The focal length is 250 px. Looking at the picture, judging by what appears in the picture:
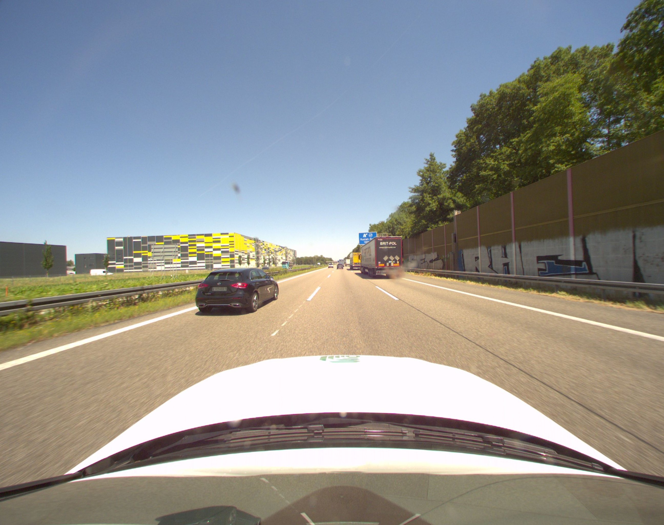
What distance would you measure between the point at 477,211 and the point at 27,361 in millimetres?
24014

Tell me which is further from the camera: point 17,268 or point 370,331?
point 17,268

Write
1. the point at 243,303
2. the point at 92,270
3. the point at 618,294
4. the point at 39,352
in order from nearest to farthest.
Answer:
the point at 39,352 < the point at 243,303 < the point at 618,294 < the point at 92,270

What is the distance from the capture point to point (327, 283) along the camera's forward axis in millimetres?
19251

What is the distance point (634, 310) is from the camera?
7384 mm

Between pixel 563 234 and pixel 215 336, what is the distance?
16.3m

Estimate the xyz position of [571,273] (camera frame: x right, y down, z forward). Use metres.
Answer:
(11.72, 0.64, 12.40)

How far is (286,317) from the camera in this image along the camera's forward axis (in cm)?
719

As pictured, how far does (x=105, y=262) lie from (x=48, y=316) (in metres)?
86.2

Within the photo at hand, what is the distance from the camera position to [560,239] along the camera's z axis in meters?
12.9

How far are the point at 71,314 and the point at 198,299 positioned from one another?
5.48 meters

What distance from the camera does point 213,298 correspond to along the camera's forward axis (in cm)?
553

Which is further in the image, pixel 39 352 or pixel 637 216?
pixel 637 216

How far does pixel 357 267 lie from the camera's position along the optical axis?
53630 millimetres

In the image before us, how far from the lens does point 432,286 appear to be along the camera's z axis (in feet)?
50.5

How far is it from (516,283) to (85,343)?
19974mm

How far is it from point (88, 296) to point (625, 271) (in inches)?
765

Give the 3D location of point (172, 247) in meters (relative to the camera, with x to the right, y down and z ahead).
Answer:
(-27.38, -2.25, 41.43)

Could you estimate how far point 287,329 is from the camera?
5823 mm

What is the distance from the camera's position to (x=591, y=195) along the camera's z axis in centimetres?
1123

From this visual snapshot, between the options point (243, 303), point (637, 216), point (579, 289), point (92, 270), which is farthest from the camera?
point (92, 270)

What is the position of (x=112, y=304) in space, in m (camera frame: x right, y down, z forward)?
(-7.78, 1.49, 8.62)

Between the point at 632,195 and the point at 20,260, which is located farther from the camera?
the point at 20,260
